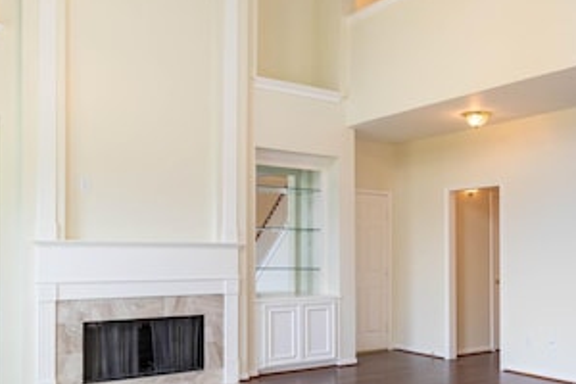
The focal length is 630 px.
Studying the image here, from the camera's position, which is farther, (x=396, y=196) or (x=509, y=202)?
(x=396, y=196)

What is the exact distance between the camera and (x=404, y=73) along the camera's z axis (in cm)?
641

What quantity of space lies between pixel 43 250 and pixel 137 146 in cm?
122

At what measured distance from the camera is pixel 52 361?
5606 mm

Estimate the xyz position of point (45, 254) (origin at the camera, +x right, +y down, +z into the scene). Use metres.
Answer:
(-1.95, 0.54, 5.63)

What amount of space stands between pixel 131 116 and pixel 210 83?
0.85 metres

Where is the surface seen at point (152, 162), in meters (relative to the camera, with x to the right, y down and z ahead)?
(-1.20, -0.25, 6.19)

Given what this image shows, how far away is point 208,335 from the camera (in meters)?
6.26

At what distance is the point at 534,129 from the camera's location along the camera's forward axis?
6436mm

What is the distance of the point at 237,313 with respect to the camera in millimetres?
6391

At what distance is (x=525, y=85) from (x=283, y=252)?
11.7 feet

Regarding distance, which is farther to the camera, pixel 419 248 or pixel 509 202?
pixel 419 248

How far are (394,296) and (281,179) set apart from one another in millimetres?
2214

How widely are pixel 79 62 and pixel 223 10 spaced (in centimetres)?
149

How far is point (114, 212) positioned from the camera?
19.7 feet

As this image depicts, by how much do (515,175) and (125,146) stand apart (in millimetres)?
3946

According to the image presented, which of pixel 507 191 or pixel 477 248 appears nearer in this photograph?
pixel 507 191

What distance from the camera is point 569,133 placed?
604 cm

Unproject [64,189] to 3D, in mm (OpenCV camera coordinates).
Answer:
(-1824, 0, 5740)

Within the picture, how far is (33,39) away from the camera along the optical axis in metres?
5.76

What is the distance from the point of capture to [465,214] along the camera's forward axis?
7.85 meters
